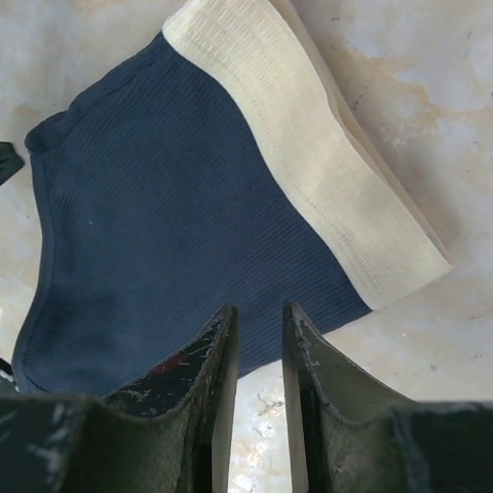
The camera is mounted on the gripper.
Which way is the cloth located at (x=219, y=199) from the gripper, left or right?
left
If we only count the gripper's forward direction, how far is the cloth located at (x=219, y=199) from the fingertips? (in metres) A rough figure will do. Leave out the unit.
0.07
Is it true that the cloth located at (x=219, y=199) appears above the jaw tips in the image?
yes
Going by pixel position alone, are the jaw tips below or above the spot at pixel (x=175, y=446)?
above
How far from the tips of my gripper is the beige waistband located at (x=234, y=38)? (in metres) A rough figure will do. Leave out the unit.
0.10
